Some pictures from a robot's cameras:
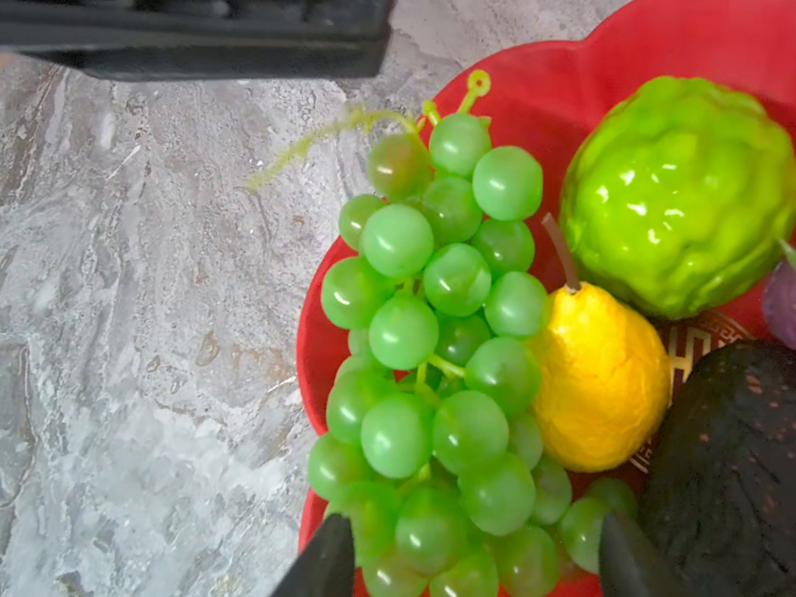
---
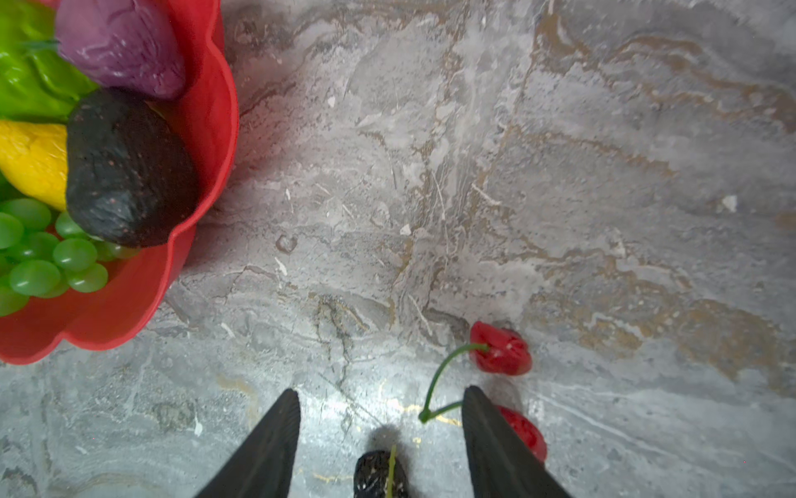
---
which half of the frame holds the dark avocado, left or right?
left

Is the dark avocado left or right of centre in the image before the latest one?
right

